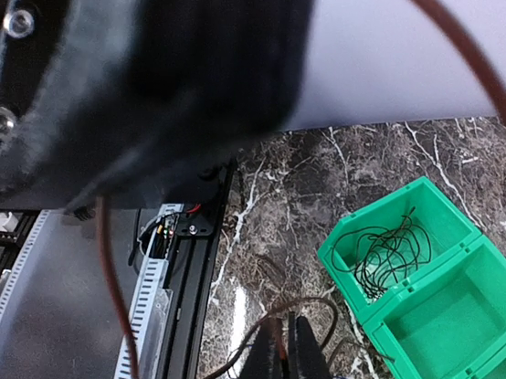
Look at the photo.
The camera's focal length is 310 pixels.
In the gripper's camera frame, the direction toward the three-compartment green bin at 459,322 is down.
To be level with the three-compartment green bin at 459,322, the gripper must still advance 0.148 meters.
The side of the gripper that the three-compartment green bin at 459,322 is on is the right.
